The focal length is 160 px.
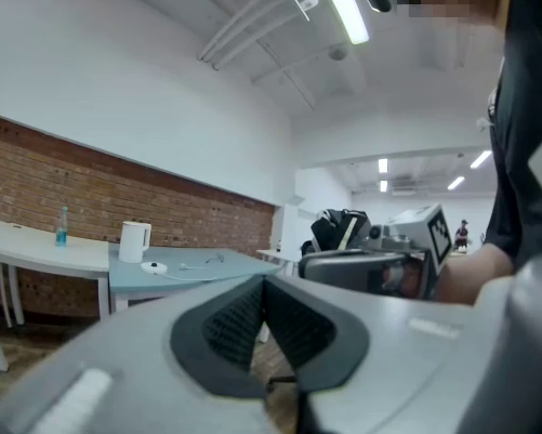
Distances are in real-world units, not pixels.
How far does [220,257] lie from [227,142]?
1160 mm

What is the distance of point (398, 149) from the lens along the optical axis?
1.64m

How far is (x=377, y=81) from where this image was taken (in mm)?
1698

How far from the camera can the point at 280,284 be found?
10.5 cm

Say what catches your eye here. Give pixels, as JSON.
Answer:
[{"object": "longer white table", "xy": [12, 242]}]

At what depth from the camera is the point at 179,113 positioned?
110.2cm

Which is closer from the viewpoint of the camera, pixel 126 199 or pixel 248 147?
pixel 126 199

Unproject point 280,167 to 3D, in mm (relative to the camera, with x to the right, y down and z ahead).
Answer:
(155, -746, 2379)

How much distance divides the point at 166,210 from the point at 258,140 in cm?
140.1

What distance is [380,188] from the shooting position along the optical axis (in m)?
5.23

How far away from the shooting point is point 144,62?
736 mm

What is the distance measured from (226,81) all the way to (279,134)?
3.712 ft

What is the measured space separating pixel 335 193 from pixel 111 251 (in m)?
5.21

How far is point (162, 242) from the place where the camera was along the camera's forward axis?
1.24 meters

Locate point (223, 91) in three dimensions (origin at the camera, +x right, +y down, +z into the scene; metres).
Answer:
(-0.507, -1.390, 1.440)

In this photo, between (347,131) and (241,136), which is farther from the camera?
(347,131)

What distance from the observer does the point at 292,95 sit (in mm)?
2060

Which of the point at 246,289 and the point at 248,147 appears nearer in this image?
the point at 246,289
